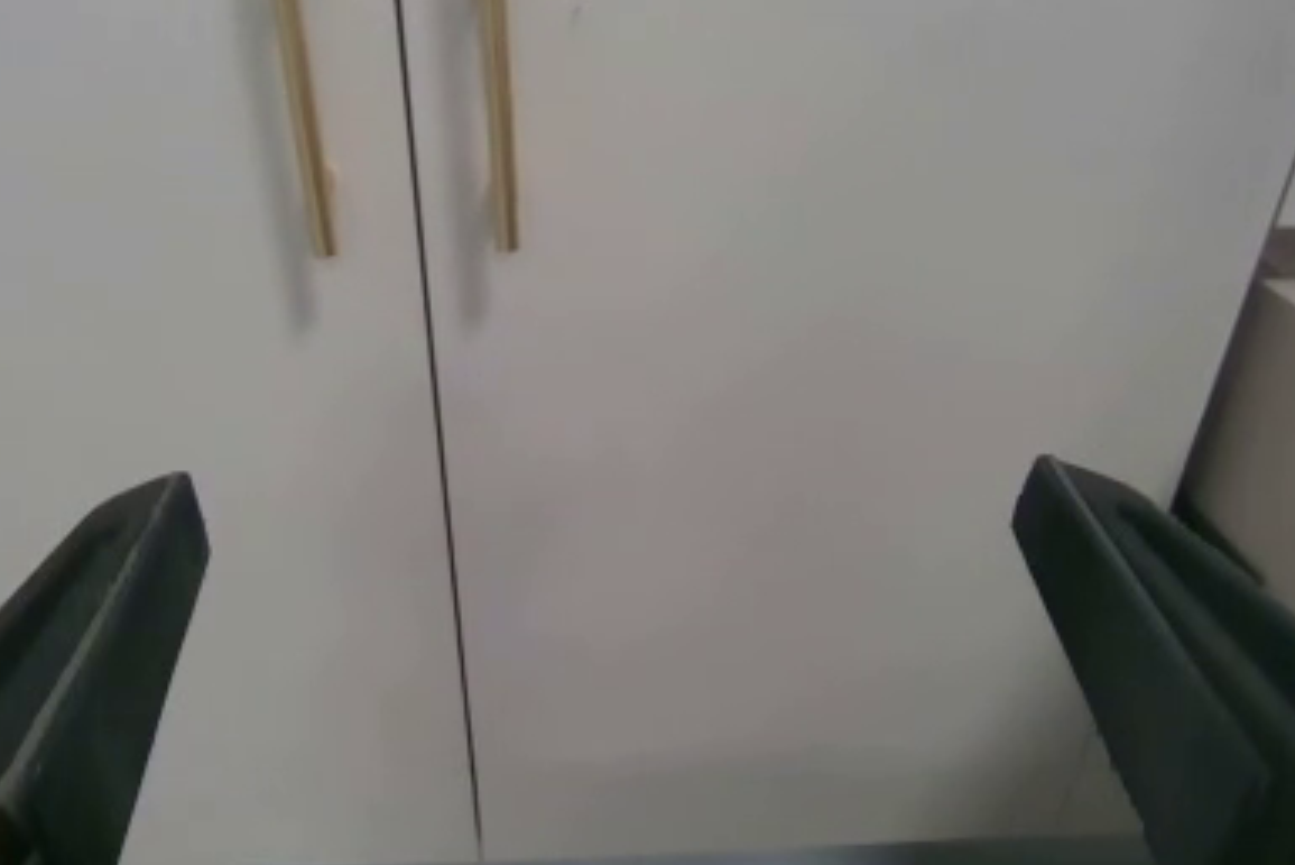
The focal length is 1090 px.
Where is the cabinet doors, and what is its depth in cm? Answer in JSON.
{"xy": [812, 334], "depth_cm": 53.5}
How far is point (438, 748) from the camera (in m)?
0.688
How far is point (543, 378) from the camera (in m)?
0.540
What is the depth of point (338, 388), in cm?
53.6
